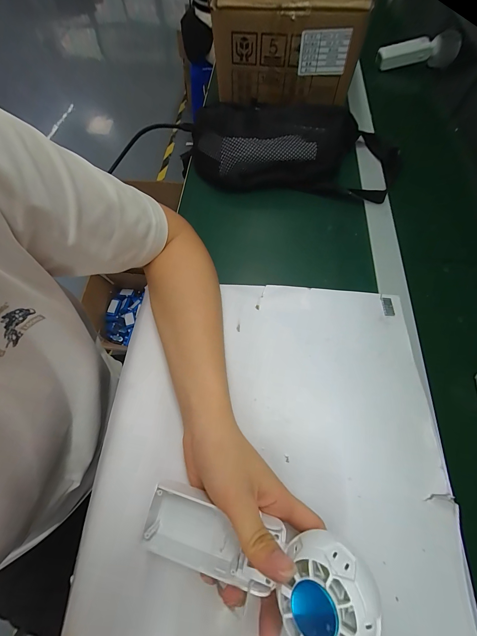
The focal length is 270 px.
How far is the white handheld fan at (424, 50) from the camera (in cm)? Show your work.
Edge pixels: (377, 65), (461, 43)
Physical span ≈ 17.7 cm
Span in the image = √((461 - 377)² + (65 - 43)²) = 87 px
Distance from the camera = focal length · physical span / span in the image = 270 · 17.7 / 87 = 54.9 cm
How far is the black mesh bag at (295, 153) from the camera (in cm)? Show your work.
Edge pixels: (193, 141), (400, 158)
Physical span ≈ 33.2 cm
Span in the image = √((400 - 193)² + (158 - 141)²) = 208 px
Distance from the camera = focal length · physical span / span in the image = 270 · 33.2 / 208 = 43.1 cm
